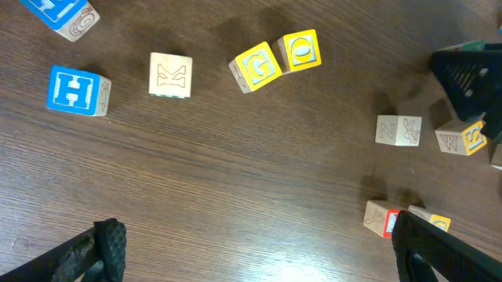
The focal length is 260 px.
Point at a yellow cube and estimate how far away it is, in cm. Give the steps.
Position in the image: (295, 48)
Endpoints: (292, 34), (300, 70)
Apparent span = sqrt((300 - 292)^2 + (70 - 34)^2) = 37 px
Real span ≈ 3.0 cm
Distance from the camera = focal length * real span / apparent span = 260 * 3.0 / 37 = 21.1 cm
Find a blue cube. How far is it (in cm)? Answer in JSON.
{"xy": [70, 16], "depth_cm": 17.0}
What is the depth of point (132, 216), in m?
0.224
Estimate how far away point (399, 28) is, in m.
0.273
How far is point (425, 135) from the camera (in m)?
0.299
